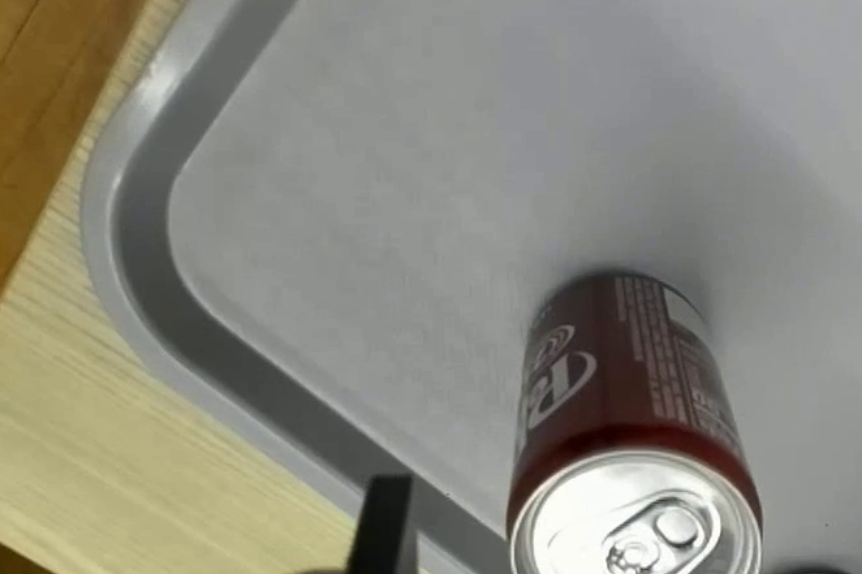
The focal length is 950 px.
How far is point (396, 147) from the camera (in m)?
0.275
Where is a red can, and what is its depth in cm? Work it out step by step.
Location: (636, 411)
Edges: (514, 461), (746, 461)
Size in the image = 746 - 514 = 232 px
Physical size: about 5.1 cm
Depth = focal length * physical size / size in the image = 950 * 5.1 / 232 = 20.9 cm
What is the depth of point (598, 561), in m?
0.210
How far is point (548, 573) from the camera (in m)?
0.213
